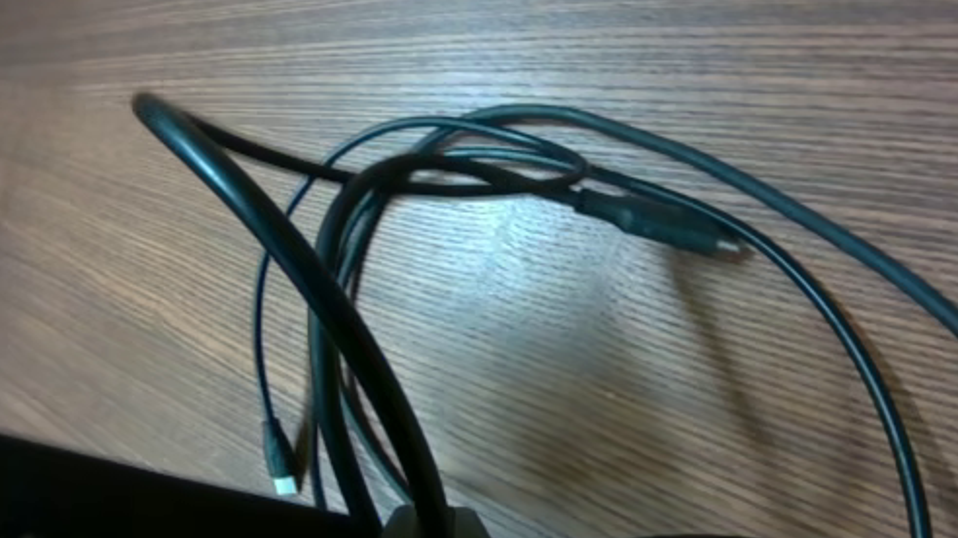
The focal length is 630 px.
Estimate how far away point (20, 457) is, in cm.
7.1
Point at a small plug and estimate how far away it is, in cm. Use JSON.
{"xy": [649, 219], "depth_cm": 15.8}
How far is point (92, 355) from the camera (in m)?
0.317
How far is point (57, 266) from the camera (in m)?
0.350
